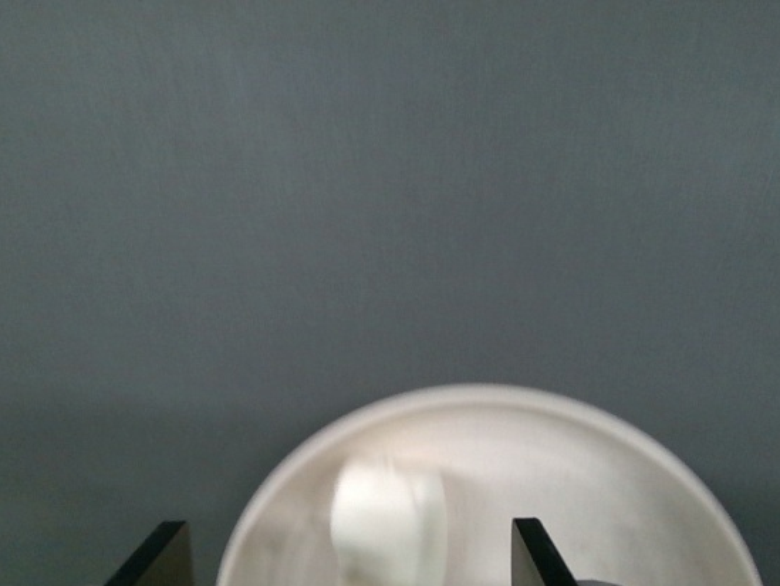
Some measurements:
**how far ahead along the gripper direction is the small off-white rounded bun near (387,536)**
4.3 cm more.

